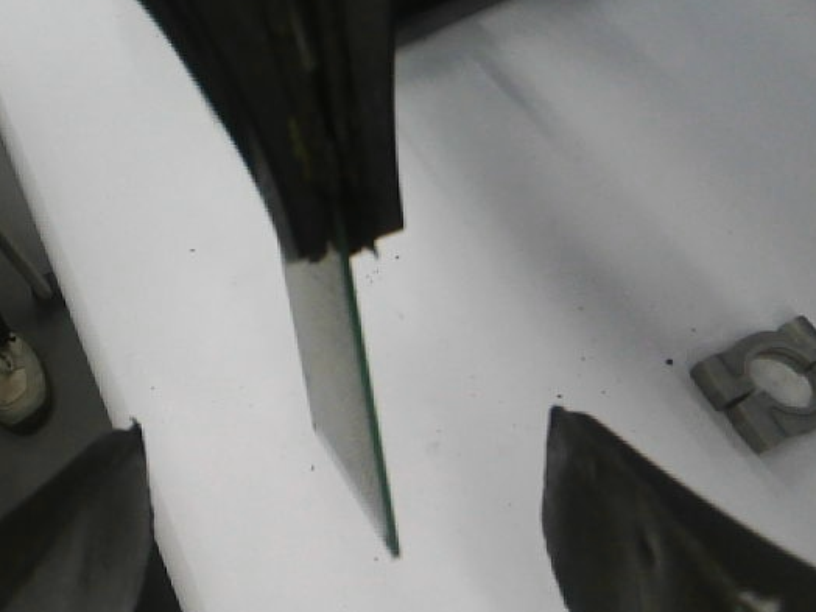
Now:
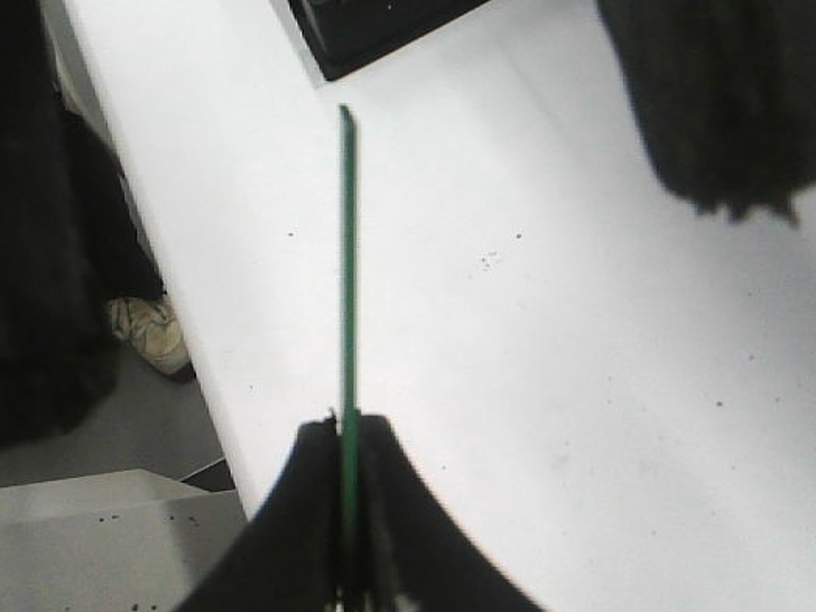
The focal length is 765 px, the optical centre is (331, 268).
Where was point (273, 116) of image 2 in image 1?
[175, 143]
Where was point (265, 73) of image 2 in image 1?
[168, 105]
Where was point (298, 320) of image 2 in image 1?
[199, 327]
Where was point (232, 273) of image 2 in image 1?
[135, 283]
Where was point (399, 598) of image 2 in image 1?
on the gripper
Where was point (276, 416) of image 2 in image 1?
[177, 415]
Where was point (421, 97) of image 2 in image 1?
hidden
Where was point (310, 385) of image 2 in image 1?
[210, 385]
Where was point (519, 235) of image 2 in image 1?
[397, 257]
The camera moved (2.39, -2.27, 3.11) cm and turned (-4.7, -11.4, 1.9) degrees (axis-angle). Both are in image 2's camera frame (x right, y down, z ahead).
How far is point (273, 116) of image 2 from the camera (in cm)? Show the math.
In image 1: (175, 143)
Lens distortion: small
With the camera's turn undone = (175, 143) rotated by (4.7, 11.4, -1.9) degrees = (323, 83)
Disparity in x = 323 - 273 = 50 px
Pixels from centre = 323 - 331 = -8 px
Depth = (focal length * move right - pixels from centre * move ahead) / disparity = (765 * 2.39 - (-8) * 3.11) / 50 = (1828.35 - (-24.88)) / 50 = 1853.23 / 50 = 37.1 cm
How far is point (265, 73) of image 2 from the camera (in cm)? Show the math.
In image 1: (168, 105)
Lens distortion: small
With the camera's turn undone = (168, 105) rotated by (4.7, 11.4, -1.9) degrees = (315, 45)
Disparity in x = 315 - 265 = 50 px
Pixels from centre = 315 - 331 = -16 px
Depth = (focal length * move right - pixels from centre * move ahead) / disparity = (765 * 2.39 - (-16) * 3.11) / 50 = (1828.35 - (-49.76)) / 50 = 1878.11 / 50 = 37.6 cm
